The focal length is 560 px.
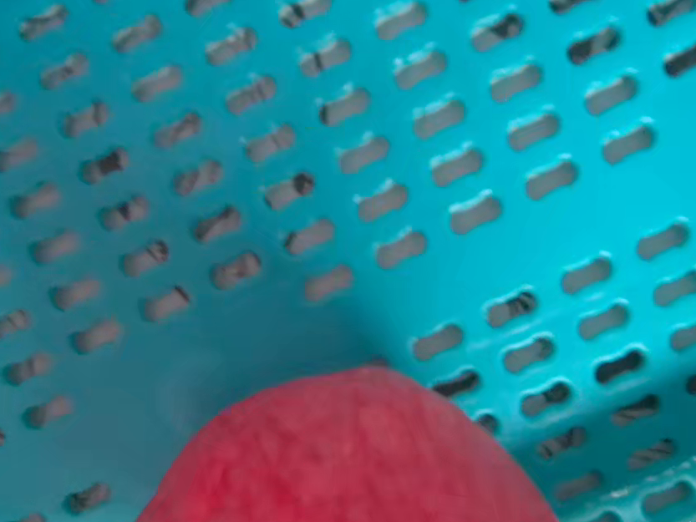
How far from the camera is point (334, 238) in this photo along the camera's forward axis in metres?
0.107

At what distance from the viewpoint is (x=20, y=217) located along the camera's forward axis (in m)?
0.106

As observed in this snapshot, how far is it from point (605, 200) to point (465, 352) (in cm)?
3.7

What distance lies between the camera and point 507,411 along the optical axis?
0.358ft

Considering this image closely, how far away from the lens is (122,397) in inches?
4.27

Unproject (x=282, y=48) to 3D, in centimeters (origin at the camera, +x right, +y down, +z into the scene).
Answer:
(-1.2, -3.6, 10.5)

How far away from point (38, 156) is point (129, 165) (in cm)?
1.7

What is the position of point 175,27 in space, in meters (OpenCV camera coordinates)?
(-0.032, -0.040, 0.104)

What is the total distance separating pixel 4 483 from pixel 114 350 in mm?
35

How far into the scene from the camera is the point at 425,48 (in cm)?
10.5

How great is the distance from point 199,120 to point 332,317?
43 millimetres

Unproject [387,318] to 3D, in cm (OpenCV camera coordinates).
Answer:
(0.7, 1.1, 10.8)

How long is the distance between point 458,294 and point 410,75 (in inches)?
1.55

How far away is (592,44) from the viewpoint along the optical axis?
10.6 centimetres

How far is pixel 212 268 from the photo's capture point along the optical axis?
0.107m

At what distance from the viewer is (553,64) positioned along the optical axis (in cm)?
10.5

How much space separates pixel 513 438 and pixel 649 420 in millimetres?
27

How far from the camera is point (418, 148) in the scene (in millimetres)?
106
